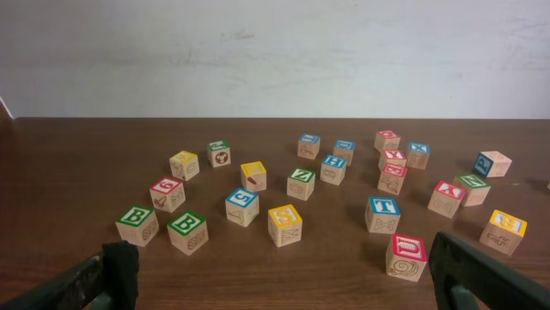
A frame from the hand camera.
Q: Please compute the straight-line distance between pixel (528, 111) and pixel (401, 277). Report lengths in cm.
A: ~60.8 cm
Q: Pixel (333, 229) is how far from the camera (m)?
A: ~0.336 m
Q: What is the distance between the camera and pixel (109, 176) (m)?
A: ~0.425 m
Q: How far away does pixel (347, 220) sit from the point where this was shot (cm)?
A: ~35.1 cm
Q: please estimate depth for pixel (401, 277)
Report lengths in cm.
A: ~27.8 cm
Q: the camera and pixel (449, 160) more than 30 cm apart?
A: yes
